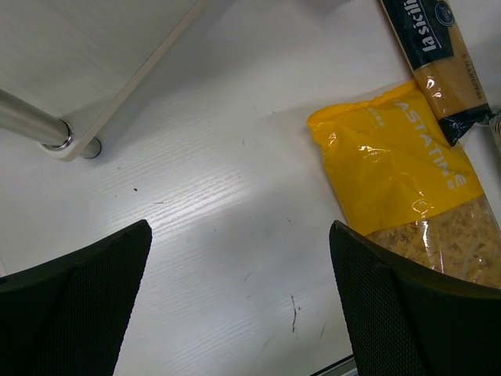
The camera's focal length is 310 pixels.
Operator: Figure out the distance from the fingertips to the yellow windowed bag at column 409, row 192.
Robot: 21.5 centimeters
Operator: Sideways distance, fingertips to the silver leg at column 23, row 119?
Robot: left by 15.4 centimeters
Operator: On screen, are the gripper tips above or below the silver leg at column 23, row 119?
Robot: below
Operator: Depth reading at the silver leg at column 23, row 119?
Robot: 21.3 centimeters
